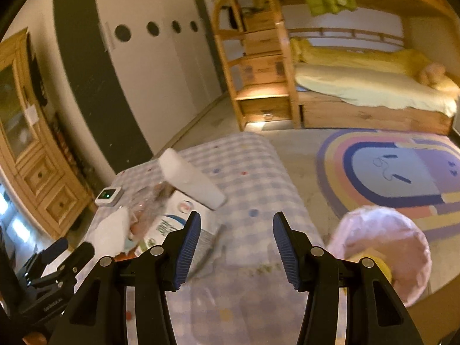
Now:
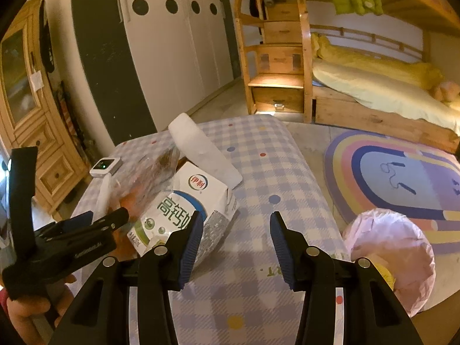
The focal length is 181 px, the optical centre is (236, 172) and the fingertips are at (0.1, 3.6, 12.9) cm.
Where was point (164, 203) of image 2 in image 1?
[161, 225]
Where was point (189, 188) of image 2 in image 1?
[179, 212]
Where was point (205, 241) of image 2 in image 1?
[195, 253]
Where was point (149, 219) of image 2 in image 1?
[150, 239]
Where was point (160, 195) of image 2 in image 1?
[157, 219]
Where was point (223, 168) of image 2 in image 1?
[207, 192]
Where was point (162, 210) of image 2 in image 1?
[160, 231]
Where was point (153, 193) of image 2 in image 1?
[152, 217]
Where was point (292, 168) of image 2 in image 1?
[270, 182]
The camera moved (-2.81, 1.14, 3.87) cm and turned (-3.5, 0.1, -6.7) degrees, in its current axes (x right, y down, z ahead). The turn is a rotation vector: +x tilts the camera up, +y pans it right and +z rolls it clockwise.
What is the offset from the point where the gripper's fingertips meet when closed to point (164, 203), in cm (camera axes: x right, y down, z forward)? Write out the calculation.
Same point in image 1: (161, 225)
Lens distortion: small
With the camera's turn undone = (161, 225) rotated by (3.5, -0.1, 6.7) degrees = (157, 204)
Disparity in x = 157 - 164 = -7 px, too small to triangulate
Depth by eye: about 17.0 cm
Right of the camera: about -7.2 cm
Down from the camera: about 3.1 cm
From the fingertips = (right, down, depth) - fingertips = (-7.2, 3.1, 17.0) - (0.1, 3.6, 12.9) = (-7.3, -0.5, 4.1) cm
If I closed now, would that point be between the fingertips? no
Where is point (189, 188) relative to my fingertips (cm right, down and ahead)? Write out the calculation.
Same point in image 1: (179, 212)
Lens distortion: too large to triangulate
Depth by eye: about 17.0 cm
Right of the camera = (x - centre x) * depth / focal length = (189 - 236) * 17.0 / 181 = -4.4 cm
Down from the camera = (y - centre y) * depth / focal length = (188 - 172) * 17.0 / 181 = 1.5 cm
From the fingertips = (right, down, depth) - fingertips = (-4.4, 1.5, 17.0) - (0.1, 3.6, 12.9) = (-4.5, -2.1, 4.1) cm
If I closed now, would that point be between the fingertips? no
